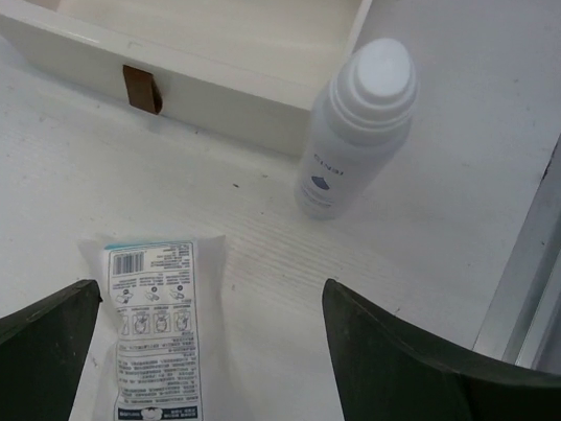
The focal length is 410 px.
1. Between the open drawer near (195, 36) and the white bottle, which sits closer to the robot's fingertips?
white bottle
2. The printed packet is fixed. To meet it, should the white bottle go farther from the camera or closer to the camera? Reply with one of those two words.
farther
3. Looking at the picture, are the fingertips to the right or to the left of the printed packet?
right
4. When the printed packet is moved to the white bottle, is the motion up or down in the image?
up
